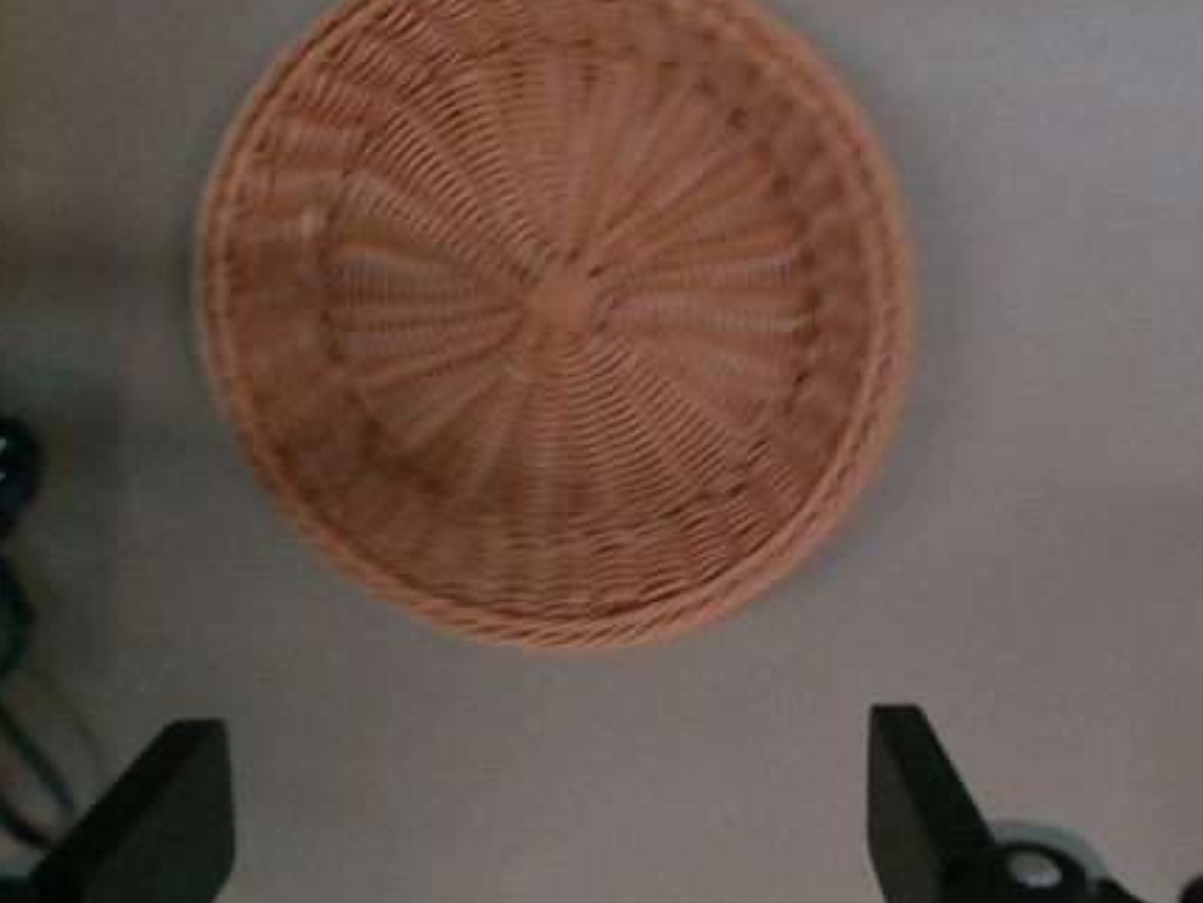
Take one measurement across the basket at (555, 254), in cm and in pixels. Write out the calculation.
True span ~ 29.4 cm
Opposite edges: (198, 291), (909, 291)
Span in the image = 909 - 198 = 711 px
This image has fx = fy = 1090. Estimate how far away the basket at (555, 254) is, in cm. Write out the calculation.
Distance from the camera = focal length * true span / span in the image = 1090 * 29.4 / 711 = 45.1 cm
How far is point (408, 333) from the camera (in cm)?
49.6
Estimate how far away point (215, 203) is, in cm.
44.5
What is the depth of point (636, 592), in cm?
48.5
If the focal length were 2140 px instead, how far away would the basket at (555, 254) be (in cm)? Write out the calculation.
Distance from the camera = focal length * true span / span in the image = 2140 * 29.4 / 711 = 88.5 cm
